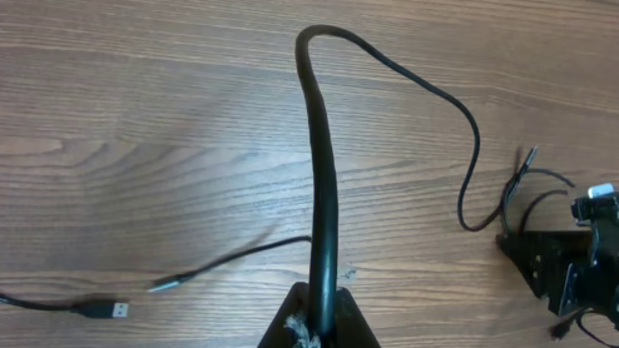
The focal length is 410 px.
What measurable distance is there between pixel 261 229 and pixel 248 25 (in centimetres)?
22.3

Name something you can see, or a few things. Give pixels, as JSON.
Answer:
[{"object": "long black cord", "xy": [325, 185]}]

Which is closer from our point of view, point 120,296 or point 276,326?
point 276,326

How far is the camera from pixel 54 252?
15.28 inches

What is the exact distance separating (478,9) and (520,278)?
35.8 centimetres

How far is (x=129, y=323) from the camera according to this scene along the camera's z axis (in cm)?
40.1

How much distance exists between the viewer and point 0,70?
0.385m

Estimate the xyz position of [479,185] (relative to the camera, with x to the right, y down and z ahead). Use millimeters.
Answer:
(216, 15, 508)

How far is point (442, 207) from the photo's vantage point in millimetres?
493

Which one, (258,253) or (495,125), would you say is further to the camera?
(495,125)

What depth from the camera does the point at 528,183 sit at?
0.527 m

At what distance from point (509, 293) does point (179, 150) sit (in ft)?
1.426

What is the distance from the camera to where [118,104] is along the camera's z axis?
16.10 inches

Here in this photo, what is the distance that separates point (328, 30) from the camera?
465 millimetres

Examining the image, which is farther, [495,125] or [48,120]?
[495,125]

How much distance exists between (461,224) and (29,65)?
19.50 inches

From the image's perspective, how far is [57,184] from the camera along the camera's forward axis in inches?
15.42

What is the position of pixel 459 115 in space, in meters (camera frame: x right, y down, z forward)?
(0.190, -0.074, 0.507)
